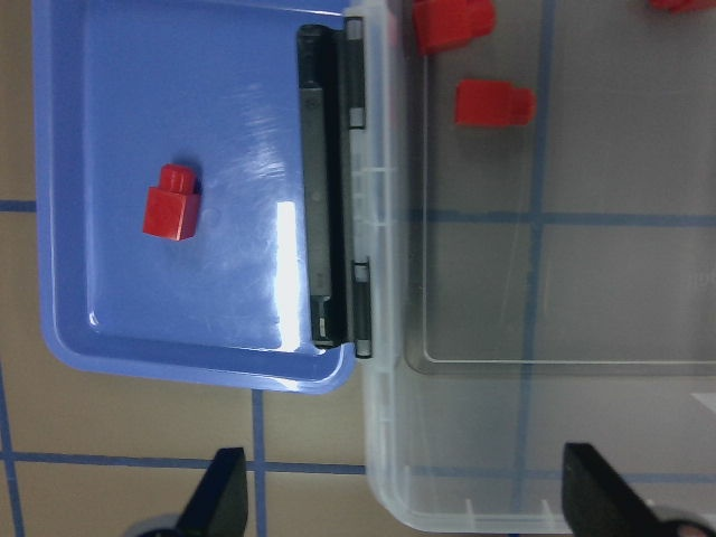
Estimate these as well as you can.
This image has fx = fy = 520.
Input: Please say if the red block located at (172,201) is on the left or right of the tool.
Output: left
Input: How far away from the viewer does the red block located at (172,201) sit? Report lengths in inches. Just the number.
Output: 16.2
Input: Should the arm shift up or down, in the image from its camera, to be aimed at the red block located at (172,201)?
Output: up
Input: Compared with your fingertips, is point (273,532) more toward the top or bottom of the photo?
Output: bottom
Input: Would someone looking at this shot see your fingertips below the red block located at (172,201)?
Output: yes
